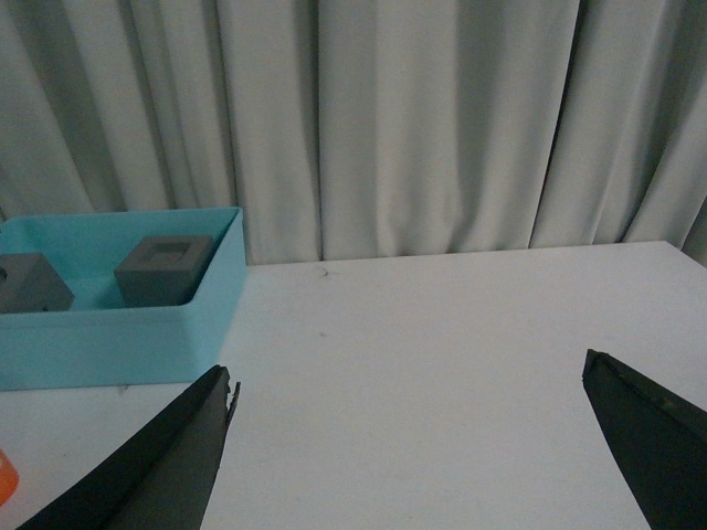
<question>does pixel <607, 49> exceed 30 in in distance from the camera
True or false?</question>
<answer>False.</answer>
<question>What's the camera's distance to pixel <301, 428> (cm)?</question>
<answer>Estimated at 40.5 cm.</answer>
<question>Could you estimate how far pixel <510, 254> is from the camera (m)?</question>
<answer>Maybe 0.670 m.</answer>
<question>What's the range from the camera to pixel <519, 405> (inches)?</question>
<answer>The depth is 16.6 in.</answer>
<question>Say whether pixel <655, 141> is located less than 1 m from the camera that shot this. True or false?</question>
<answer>True.</answer>
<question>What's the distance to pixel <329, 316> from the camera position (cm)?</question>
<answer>54.9 cm.</answer>
